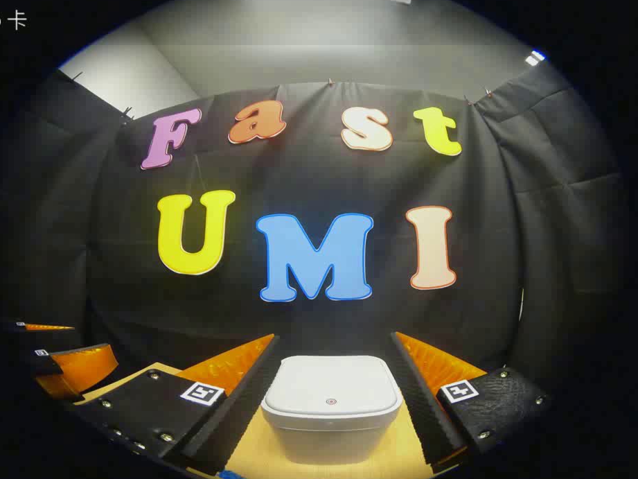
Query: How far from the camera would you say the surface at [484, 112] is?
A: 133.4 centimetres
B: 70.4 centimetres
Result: B
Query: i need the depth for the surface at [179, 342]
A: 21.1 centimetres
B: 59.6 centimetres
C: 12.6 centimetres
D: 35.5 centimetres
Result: B
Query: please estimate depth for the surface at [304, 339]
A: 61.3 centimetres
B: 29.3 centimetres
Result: A
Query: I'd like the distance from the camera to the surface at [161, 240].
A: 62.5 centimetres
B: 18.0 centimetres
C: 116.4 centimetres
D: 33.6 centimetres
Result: A
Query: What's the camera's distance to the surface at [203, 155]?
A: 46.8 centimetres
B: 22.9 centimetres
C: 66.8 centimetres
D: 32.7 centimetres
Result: C
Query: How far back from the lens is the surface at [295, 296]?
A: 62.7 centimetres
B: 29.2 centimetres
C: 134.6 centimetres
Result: A
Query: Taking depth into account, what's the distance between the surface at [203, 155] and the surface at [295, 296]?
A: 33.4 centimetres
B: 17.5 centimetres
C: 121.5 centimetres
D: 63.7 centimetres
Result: D
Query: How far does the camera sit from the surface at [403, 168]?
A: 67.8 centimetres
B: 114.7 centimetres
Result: A
